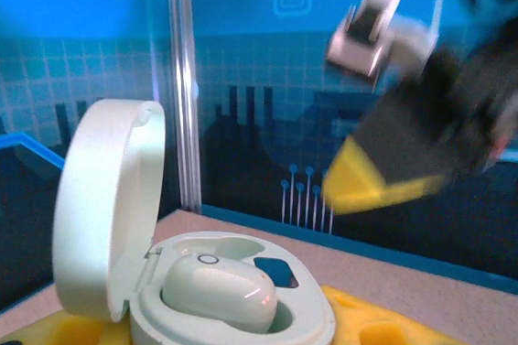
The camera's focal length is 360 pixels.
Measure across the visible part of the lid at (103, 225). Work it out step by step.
True span: about 3.5 cm
Edges: (90, 315), (123, 100)
Apparent span = sqrt((123 - 90)^2 + (315 - 100)^2) = 218 px
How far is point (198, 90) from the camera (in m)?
0.84
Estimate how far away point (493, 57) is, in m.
0.20
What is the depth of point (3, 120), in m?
0.53
